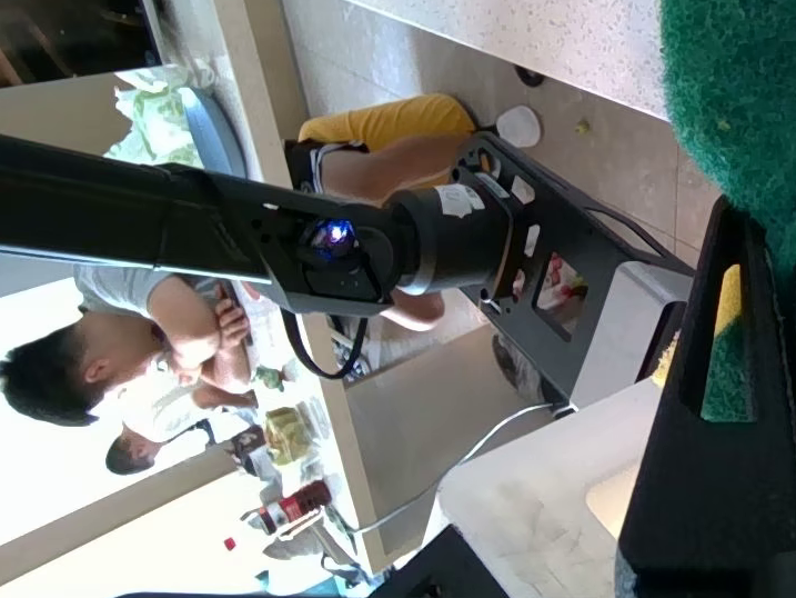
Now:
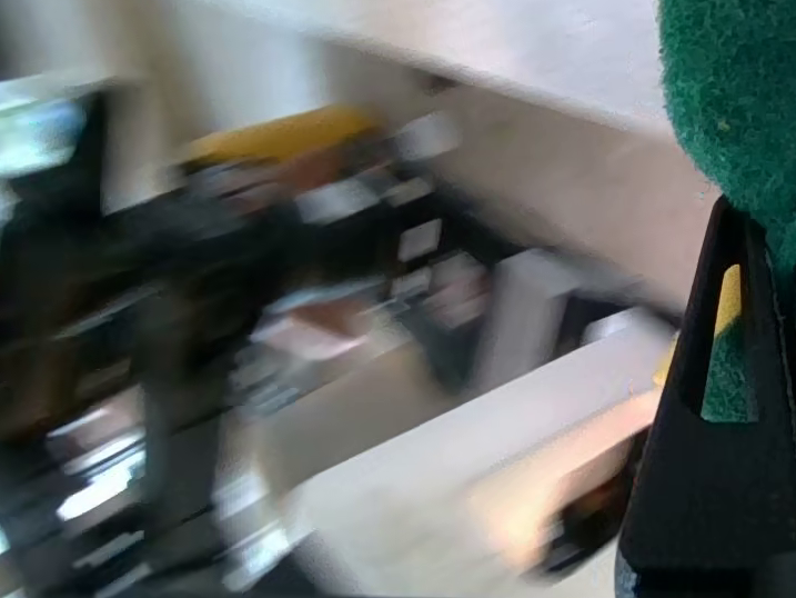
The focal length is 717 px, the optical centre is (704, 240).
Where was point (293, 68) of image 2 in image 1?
[388, 60]
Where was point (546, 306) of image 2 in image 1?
[647, 314]
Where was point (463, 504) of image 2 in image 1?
[585, 504]
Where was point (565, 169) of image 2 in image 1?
[643, 171]
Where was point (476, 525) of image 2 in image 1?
[597, 524]
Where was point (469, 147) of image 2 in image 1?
[550, 144]
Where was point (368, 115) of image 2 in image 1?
[455, 108]
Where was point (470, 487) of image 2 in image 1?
[591, 489]
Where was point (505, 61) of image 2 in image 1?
[626, 79]
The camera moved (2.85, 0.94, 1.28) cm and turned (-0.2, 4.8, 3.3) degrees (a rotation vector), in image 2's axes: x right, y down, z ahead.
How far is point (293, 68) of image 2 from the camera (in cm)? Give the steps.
Same point in image 1: (388, 60)
Lens distortion: small
Without the rotation = (388, 60) rotated by (0.2, -4.8, -3.3) degrees = (302, 71)
Disparity in x = 302 - 293 = 9 px, too small to triangulate
Depth ≈ 247.7 cm
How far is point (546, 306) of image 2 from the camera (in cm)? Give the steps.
Same point in image 1: (647, 314)
Lens distortion: small
Without the rotation = (647, 314) rotated by (0.2, -4.8, -3.3) degrees = (590, 317)
Disparity in x = 590 - 546 = 44 px
Pixels from centre = 590 - 704 = -114 px
Depth = (focal length × move right - pixels from centre × move ahead) / disparity = (717 × 2.85 - (-114) × 1.28) / 44 = (2043.45 - (-145.92)) / 44 = 2189.37 / 44 = 49.8 cm
